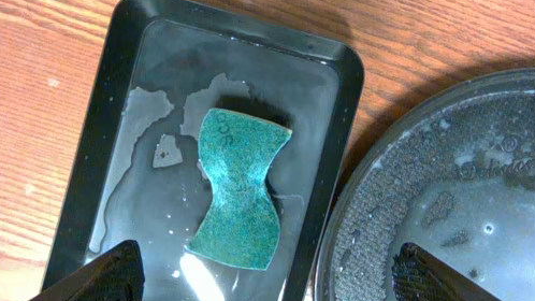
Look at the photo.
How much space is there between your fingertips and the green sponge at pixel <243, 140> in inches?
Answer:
6.6 in.
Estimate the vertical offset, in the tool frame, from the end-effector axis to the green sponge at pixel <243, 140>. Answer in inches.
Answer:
Down by 1.7 in.
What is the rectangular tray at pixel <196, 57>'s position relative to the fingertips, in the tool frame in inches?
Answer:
Left by 2.4 in; up by 0.2 in; forward by 8.6 in.
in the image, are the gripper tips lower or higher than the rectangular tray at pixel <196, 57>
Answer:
Lower.
